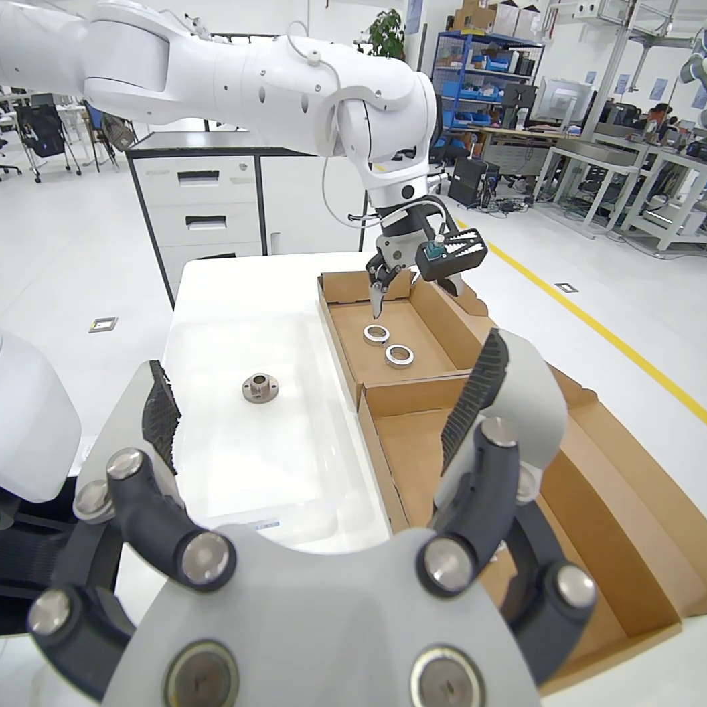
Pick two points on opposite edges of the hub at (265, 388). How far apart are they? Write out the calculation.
Actual span ≈ 5.6 cm
Opposite edges: (242, 388), (278, 388)
Span in pixels = 278 − 242 = 36 px
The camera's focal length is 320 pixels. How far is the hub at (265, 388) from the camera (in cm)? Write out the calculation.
Depth = focal length × actual span ÷ span in pixels = 320 × 5.6 ÷ 36 = 49.8 cm
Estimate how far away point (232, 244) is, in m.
1.136
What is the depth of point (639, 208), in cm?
304.3
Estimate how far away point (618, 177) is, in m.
3.254
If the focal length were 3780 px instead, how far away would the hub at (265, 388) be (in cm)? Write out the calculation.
Depth = focal length × actual span ÷ span in pixels = 3780 × 5.6 ÷ 36 = 588.0 cm
